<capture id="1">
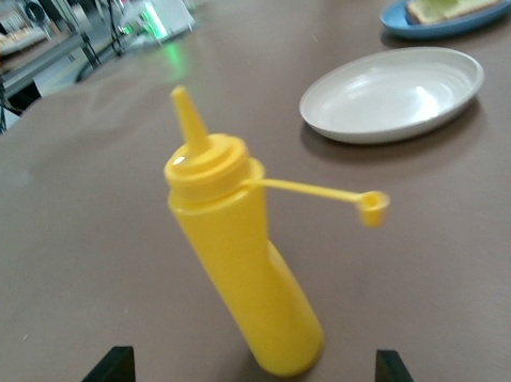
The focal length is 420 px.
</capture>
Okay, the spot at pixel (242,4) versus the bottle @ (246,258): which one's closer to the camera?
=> The bottle @ (246,258).
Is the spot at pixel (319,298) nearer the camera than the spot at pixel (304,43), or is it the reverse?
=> The spot at pixel (319,298).
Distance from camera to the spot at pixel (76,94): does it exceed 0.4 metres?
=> Yes.
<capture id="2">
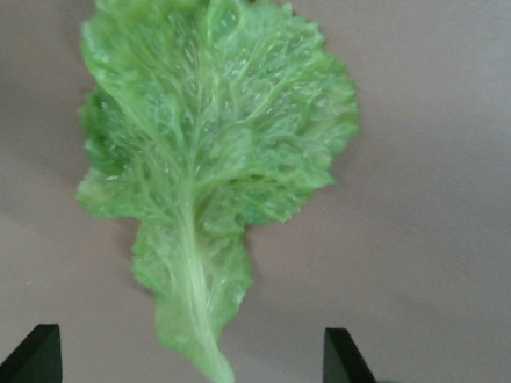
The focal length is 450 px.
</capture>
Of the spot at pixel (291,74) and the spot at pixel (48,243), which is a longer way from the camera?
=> The spot at pixel (48,243).
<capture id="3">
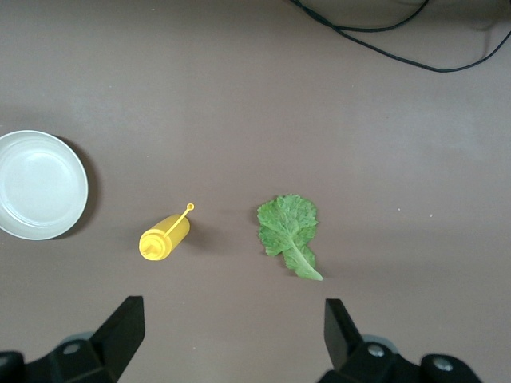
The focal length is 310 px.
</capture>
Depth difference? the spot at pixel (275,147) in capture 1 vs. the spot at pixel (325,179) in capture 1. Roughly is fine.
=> 0.08 metres.
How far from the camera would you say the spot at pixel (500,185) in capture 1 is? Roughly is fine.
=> 0.31 metres.
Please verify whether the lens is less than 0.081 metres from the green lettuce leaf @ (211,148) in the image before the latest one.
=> No.
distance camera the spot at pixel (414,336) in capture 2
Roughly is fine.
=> 0.24 metres.
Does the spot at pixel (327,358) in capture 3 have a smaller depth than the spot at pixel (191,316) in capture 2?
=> No.
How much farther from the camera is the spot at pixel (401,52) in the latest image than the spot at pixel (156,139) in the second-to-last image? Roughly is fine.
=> 0.38 metres.
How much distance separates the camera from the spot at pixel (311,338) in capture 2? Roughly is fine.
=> 0.25 metres.
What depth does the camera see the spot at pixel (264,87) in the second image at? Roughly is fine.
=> 0.18 metres.
